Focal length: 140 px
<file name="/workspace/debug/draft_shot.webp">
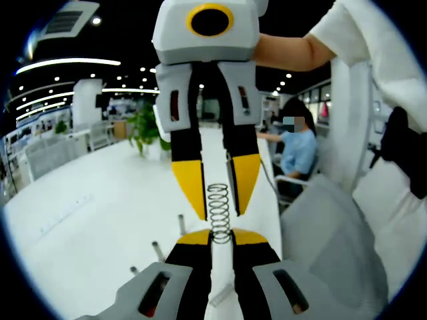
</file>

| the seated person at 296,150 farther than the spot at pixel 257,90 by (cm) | 83.2 |
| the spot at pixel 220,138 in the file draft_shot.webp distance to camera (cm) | 123.6 |
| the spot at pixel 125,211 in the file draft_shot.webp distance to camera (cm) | 31.0 |
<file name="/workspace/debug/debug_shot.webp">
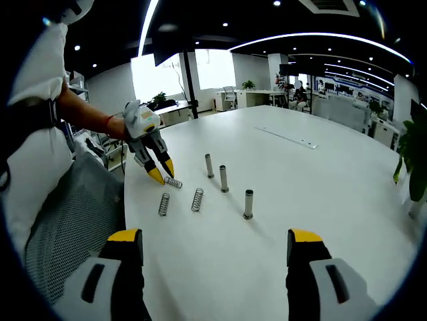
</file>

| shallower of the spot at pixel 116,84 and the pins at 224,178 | pins at 224,178 |
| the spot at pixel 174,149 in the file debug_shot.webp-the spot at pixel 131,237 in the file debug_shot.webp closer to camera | spot at pixel 131,237 in the file debug_shot.webp |
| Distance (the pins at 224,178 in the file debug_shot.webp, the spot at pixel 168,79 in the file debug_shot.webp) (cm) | 471.8 |
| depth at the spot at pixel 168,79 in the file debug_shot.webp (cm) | 373.4 |
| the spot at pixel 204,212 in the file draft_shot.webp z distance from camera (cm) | 9.8 |
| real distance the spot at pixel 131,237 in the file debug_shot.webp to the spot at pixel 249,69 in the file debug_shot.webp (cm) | 655.6 |
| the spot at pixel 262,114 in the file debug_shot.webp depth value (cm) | 86.4 |
